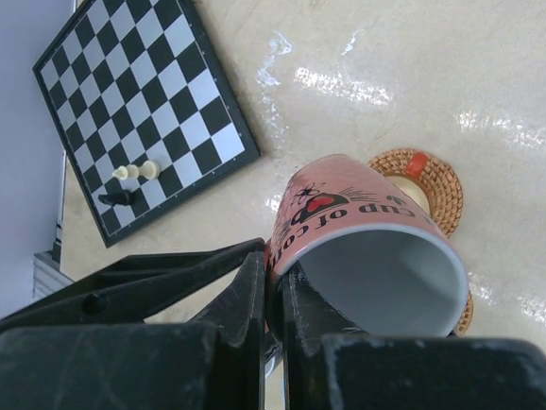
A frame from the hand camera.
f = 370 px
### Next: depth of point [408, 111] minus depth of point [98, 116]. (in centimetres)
Approx. -18 centimeters

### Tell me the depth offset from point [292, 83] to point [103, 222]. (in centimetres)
Approx. 16 centimeters

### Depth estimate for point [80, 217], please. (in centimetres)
Approx. 63 centimeters

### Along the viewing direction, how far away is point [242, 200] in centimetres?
Approx. 46 centimeters

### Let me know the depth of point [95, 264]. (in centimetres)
Approx. 63 centimeters

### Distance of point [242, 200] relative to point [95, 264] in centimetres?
Approx. 33 centimeters

